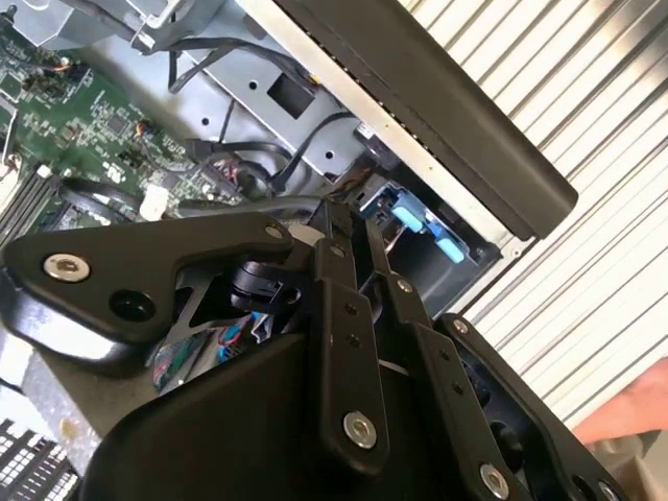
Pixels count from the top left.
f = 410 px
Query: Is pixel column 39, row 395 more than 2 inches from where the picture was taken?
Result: Yes
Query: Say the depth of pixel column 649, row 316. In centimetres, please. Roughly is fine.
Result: 40
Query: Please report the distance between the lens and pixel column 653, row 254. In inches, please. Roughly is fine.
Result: 15
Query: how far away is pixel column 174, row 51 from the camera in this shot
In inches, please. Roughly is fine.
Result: 9
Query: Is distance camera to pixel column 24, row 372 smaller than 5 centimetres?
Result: No
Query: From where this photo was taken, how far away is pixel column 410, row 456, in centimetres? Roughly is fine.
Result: 7
